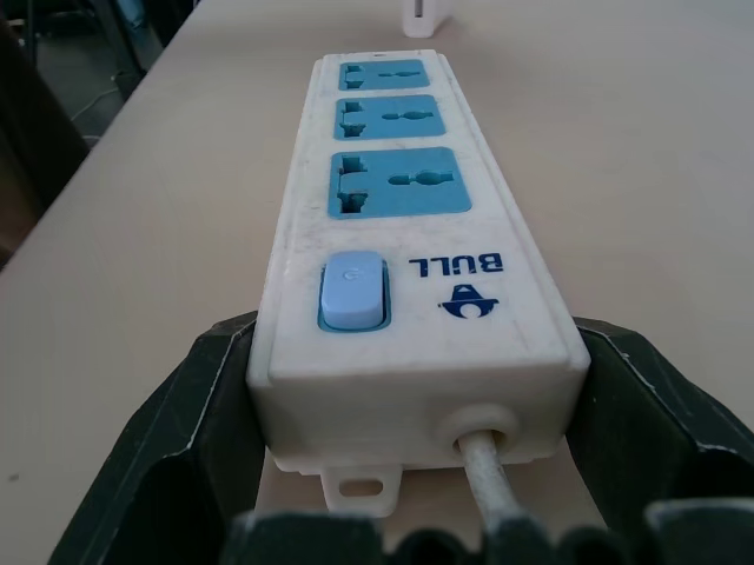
| the blue switch seen at <351, 300> grip opening | 1.1 cm |
